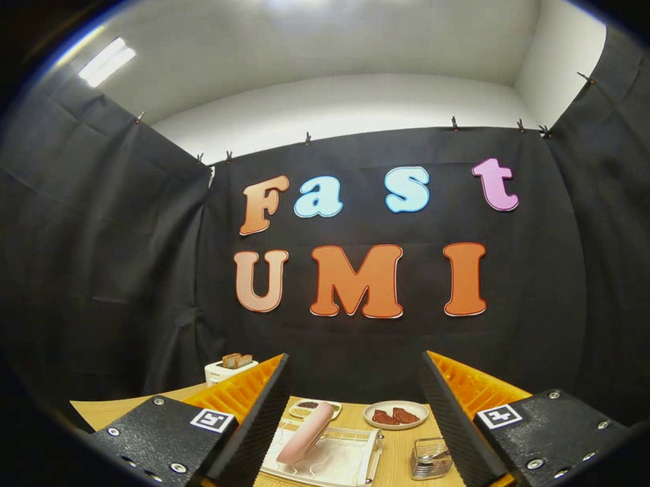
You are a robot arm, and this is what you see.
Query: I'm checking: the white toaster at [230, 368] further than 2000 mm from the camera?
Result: nope
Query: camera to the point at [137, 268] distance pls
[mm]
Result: 877
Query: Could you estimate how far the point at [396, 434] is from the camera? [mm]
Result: 457
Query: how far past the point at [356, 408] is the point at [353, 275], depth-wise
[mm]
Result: 238
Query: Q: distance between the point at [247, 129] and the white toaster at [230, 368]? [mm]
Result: 1809
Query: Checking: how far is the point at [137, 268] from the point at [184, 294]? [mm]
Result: 278
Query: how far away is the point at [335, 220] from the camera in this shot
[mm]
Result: 1008
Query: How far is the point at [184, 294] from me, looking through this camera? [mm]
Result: 1063
